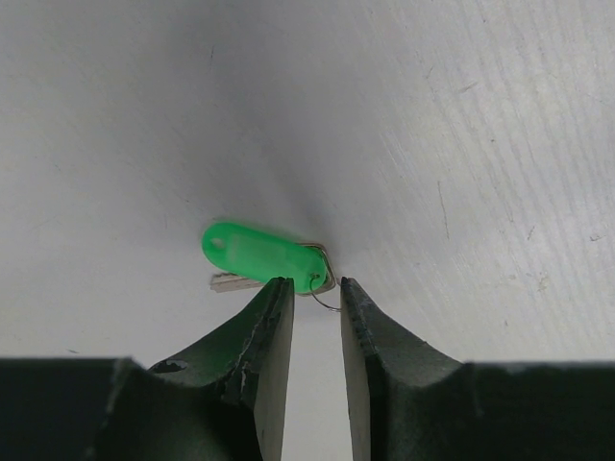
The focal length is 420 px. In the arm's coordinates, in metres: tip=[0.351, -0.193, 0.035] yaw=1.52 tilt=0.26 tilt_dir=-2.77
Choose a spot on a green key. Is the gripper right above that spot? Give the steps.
Green key: pixel (247, 252)
Going straight down, the gripper lands at: (318, 265)
Offset right in the image ≈ -0.027 m
Offset up in the image ≈ 0.004 m
Image right, in the arm's axes = (cos(yaw), sin(yaw)) = (cos(1.52), sin(1.52)) = (0.051, 0.999)
Image up, in the arm's axes = (-sin(yaw), cos(yaw)) = (-0.999, 0.051)
Move = offset right · image right + offset up · image up = -0.027 · (0.051, 0.999) + 0.004 · (-0.999, 0.051) = (-0.005, -0.027) m
Goal = tip + move = (0.351, -0.193) + (-0.005, -0.027) = (0.346, -0.220) m
Distance to move = √((-0.005)² + (-0.027)²) = 0.027 m
Lined up (within 0.02 m)? 0.027 ≥ 0.02, so no
